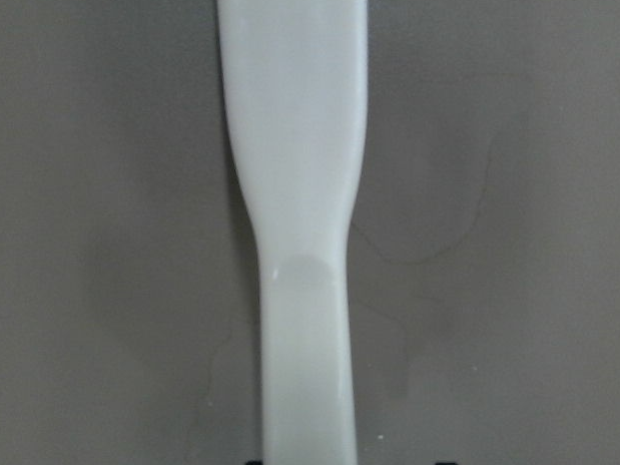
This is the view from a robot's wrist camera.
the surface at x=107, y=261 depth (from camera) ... 0.18 metres.
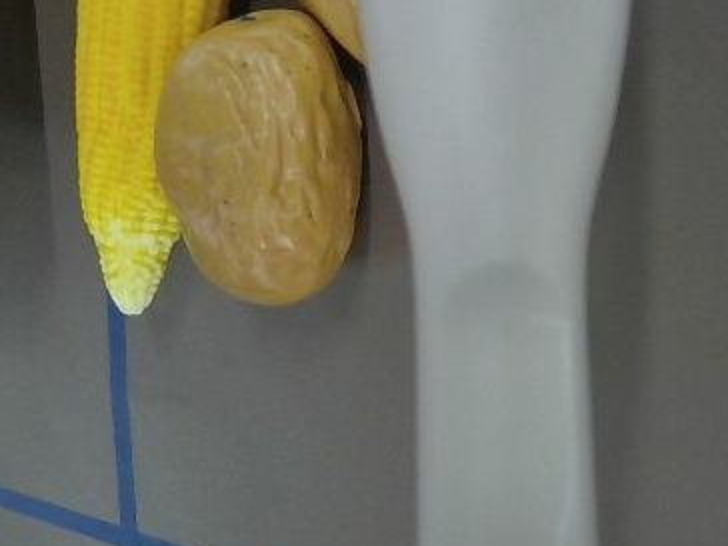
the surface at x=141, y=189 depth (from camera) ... 0.32 metres.
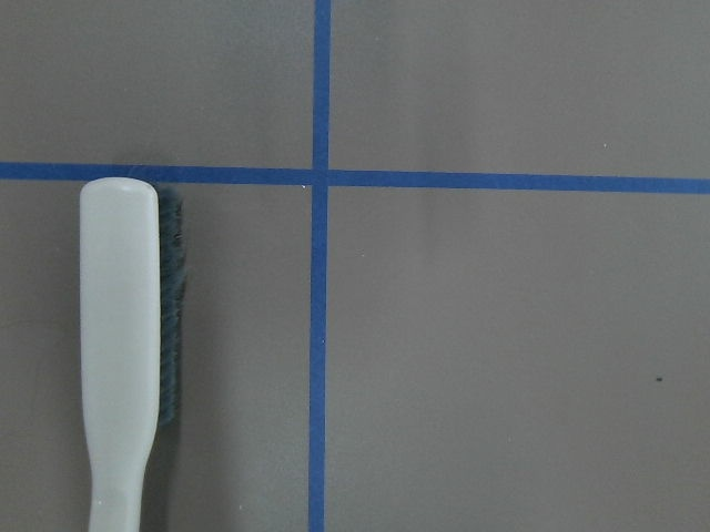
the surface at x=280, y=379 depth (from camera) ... 0.32 metres.
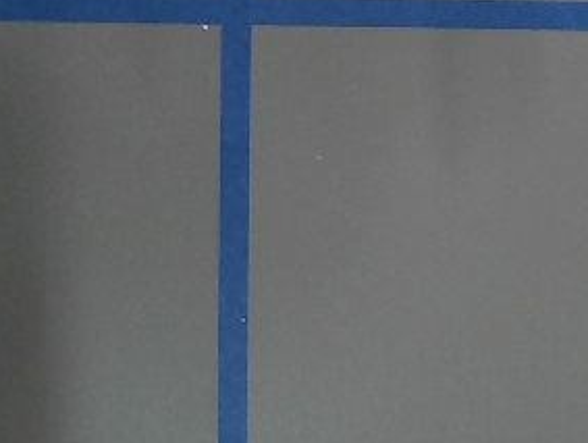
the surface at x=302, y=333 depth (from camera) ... 0.32 metres.
